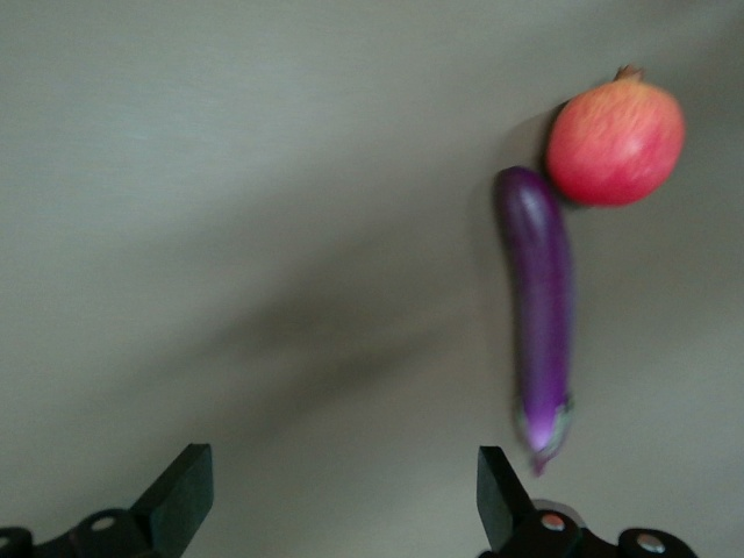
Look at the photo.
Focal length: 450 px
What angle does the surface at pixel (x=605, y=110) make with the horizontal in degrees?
51 degrees
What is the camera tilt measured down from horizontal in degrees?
72 degrees
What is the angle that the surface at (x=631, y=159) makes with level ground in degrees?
21 degrees
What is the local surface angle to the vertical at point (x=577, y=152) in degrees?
28 degrees
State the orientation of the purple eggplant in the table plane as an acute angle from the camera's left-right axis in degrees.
79 degrees
